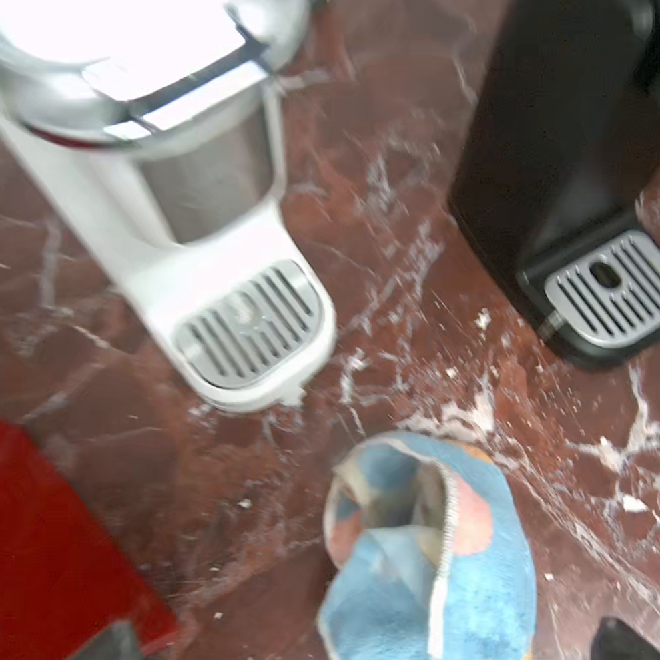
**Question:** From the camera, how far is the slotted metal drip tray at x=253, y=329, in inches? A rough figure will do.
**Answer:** 12 inches

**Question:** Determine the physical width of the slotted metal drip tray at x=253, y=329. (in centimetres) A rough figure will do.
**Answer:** 7 centimetres

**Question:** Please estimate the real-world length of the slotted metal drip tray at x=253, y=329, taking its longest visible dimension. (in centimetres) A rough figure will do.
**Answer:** 10 centimetres

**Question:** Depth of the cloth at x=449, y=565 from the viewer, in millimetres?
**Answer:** 201 millimetres

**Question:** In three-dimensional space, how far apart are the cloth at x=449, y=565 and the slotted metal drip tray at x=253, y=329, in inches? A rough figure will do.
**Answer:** 8 inches

